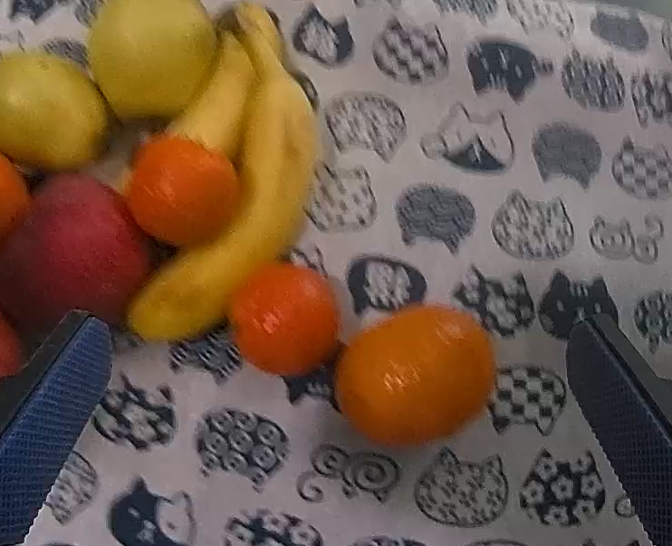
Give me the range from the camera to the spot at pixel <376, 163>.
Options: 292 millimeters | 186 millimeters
292 millimeters

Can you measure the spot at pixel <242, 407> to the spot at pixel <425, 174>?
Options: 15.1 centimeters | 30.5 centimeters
15.1 centimeters

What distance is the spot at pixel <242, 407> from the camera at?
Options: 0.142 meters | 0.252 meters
0.252 meters

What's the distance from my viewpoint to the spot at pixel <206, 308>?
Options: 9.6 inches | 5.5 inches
9.6 inches

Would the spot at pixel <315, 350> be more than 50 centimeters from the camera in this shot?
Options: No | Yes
No

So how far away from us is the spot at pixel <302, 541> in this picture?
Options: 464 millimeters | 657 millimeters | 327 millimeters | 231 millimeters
231 millimeters

